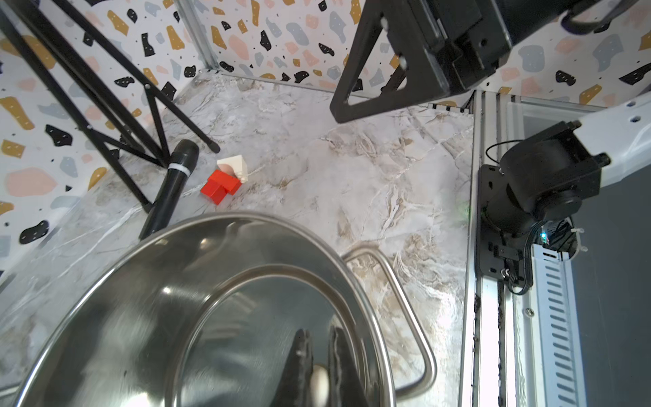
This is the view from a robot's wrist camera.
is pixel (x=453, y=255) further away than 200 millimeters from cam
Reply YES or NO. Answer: YES
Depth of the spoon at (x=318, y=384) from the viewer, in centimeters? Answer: The depth is 7.6 centimeters.
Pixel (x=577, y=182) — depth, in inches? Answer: Pixel (x=577, y=182) sits about 9.3 inches away.
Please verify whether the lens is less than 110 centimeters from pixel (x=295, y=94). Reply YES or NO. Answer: YES
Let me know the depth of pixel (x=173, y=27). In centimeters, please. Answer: Roughly 57.2 centimeters from the viewpoint.
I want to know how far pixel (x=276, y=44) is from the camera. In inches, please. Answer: It's about 23.2 inches away.
